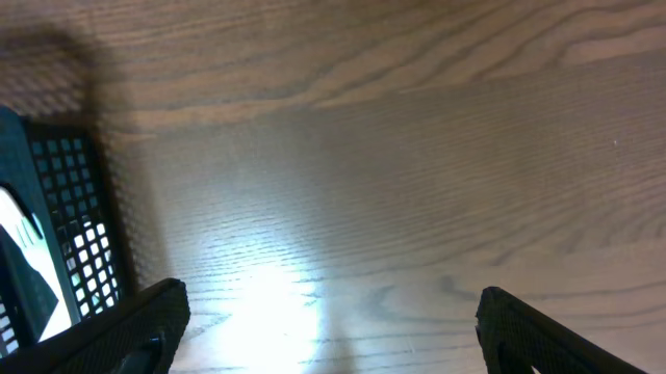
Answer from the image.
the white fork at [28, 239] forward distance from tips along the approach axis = 17 centimeters
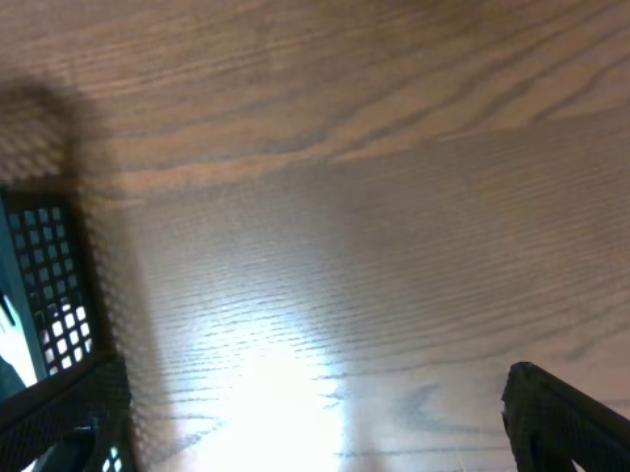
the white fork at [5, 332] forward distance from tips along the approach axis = 18 centimeters
